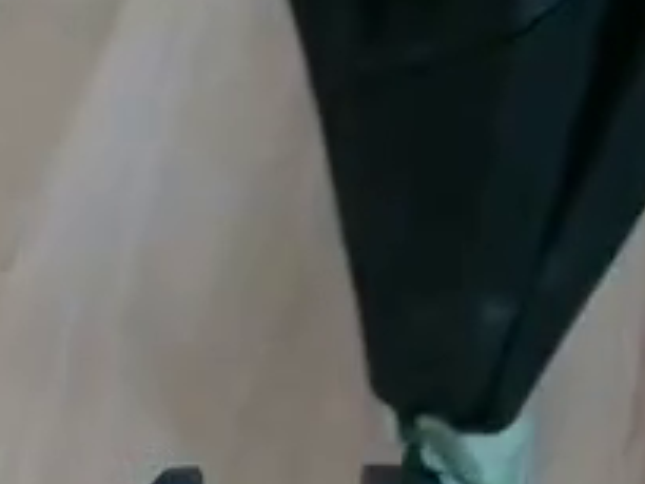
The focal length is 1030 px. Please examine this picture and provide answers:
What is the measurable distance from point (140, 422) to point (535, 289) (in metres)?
0.12

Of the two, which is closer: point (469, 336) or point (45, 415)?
point (469, 336)

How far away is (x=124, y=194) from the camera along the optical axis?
0.23 metres

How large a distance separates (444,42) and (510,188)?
1.7cm

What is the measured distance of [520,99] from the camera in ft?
0.34

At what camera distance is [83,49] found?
23.9 centimetres

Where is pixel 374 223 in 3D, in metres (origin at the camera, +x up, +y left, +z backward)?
(0.002, -0.005, -0.108)

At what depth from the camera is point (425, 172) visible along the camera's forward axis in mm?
106

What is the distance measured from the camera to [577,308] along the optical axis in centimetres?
10.9

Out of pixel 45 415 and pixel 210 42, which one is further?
pixel 210 42

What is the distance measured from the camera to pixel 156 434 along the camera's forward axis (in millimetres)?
202

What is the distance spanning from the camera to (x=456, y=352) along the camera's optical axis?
101mm

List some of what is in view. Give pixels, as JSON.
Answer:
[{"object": "packet", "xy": [466, 460]}]

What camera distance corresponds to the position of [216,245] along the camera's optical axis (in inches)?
8.85

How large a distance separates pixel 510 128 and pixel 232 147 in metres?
0.14

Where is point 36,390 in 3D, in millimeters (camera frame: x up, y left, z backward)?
(-30, 58, -200)

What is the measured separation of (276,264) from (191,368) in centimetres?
3.1
